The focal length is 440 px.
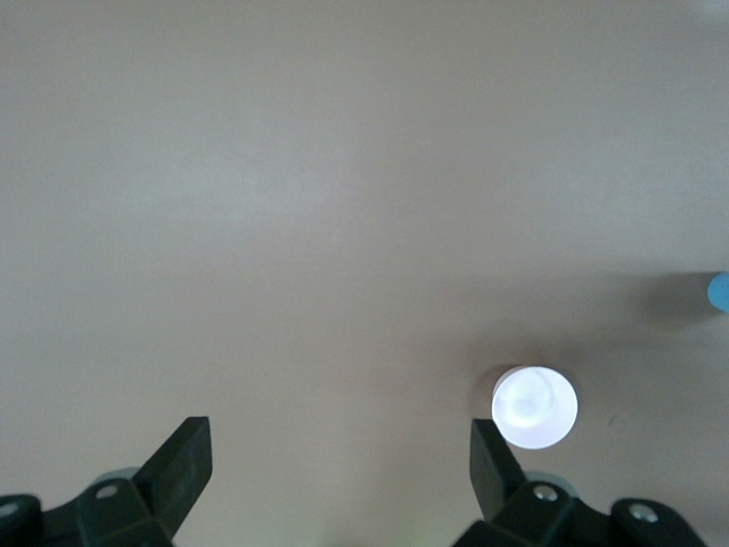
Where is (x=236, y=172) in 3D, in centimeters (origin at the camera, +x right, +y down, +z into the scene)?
(-19.1, -15.3, 63.7)

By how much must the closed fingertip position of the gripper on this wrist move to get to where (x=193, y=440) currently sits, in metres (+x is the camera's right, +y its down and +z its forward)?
(-0.044, -0.012, -0.028)

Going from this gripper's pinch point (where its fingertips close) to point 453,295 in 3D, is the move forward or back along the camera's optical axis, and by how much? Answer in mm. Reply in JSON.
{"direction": "forward", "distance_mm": 477}

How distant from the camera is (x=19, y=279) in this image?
66.8 centimetres

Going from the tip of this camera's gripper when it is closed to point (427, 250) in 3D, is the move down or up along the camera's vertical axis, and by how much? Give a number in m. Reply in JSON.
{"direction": "up", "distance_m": 0.103}

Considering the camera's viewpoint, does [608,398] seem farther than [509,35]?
Yes

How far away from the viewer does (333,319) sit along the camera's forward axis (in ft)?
2.14

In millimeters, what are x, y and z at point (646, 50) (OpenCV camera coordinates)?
(379, -310, 596)

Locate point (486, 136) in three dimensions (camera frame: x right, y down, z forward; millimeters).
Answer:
(167, -199, 617)

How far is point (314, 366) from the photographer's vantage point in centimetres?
66.1

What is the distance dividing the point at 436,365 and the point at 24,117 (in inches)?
27.84

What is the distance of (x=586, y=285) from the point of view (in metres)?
0.63

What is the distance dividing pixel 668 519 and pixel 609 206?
614mm

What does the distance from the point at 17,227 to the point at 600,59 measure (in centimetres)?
87.9

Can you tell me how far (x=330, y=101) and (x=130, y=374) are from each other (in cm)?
50.8

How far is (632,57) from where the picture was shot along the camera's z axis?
59.8 cm

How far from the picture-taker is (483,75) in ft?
2.00

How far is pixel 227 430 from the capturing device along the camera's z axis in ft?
2.22

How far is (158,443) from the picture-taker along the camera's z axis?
26.93 inches

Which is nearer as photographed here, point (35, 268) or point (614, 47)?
point (614, 47)

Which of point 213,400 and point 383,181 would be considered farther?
point 213,400

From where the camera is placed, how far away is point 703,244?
618mm

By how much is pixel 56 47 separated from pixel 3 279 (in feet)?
1.16

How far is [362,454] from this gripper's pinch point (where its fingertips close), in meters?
0.55

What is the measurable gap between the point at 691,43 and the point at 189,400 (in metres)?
0.88
